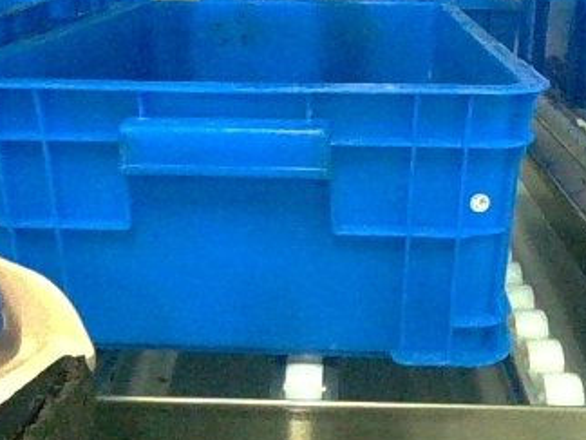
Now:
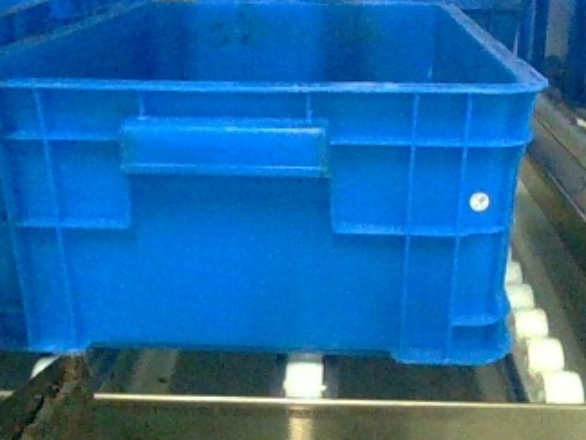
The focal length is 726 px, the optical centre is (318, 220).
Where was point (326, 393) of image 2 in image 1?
[326, 395]
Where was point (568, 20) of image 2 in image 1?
[569, 21]
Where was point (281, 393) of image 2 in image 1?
[281, 395]
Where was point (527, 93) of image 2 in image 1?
[528, 94]
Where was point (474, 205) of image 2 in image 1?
[475, 206]
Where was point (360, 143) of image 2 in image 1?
[360, 145]
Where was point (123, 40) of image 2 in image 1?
[123, 41]
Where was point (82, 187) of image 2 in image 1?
[81, 188]
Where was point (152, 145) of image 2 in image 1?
[152, 147]
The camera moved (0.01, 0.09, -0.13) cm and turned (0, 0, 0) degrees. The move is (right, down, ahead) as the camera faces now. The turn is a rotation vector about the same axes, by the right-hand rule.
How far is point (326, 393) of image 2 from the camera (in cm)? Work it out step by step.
Match in image 1: (326, 395)
Lens distortion: small
Corrected for the turn = (326, 395) rotated by (0, 0, 0) degrees = (326, 395)
Disparity in y = 395 - 393 = 2 px, too small to triangulate
Depth by eye ≈ 41.6 cm
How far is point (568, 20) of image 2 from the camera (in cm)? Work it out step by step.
Match in image 1: (569, 21)
Lens distortion: small
Corrected for the turn = (569, 21) rotated by (0, 0, 0) degrees = (569, 21)
Disparity in x = 569 - 568 = 1 px, too small to triangulate
Depth by eye ≈ 100.4 cm
